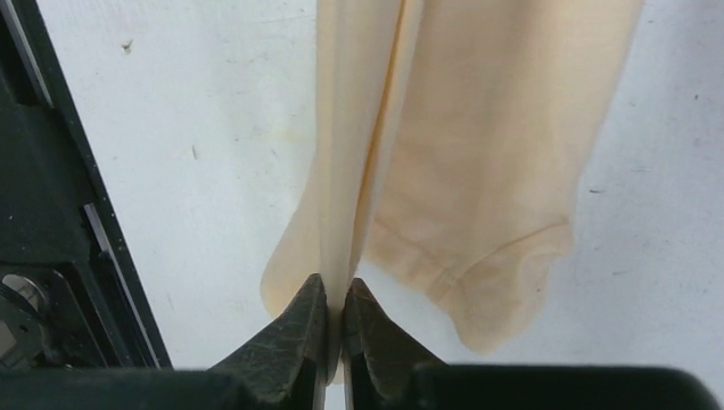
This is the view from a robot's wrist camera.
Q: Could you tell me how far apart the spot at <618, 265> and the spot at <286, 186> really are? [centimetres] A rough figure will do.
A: Just about 14 cm.
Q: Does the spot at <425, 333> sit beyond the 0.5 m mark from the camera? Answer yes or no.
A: no
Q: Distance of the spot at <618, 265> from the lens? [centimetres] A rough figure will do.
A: About 20 cm from the camera.
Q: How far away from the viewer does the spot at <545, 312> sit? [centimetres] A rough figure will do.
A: Looks like 22 cm.
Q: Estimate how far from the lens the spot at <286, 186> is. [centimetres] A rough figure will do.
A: Roughly 22 cm from the viewpoint.
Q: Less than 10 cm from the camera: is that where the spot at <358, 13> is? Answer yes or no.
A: no
